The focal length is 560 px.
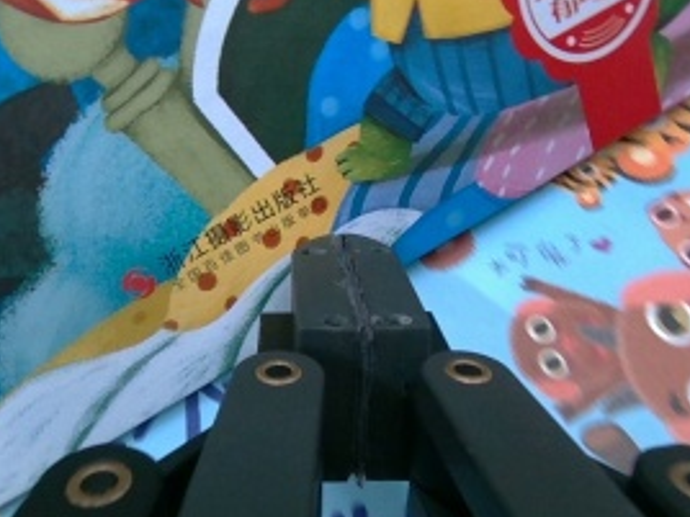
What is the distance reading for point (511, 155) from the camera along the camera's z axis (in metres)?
0.118

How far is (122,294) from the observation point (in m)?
0.104

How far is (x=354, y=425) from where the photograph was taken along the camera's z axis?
0.074m

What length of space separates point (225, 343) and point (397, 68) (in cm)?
6.3

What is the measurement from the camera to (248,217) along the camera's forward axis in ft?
0.355

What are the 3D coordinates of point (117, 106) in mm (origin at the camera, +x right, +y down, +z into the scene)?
(-40, -27, 95)

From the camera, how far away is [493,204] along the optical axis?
11.9cm

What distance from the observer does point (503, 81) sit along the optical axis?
0.113m

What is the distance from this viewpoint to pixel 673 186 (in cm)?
12.1

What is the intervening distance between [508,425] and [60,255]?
0.081 m

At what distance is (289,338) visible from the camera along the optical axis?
82 mm

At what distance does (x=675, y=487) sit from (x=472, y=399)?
20mm

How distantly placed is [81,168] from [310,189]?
43 millimetres

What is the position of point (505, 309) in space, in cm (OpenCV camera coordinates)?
(3.1, 1.0, 11.1)

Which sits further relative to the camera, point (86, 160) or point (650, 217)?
point (650, 217)

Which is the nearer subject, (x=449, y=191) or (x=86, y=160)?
(x=86, y=160)
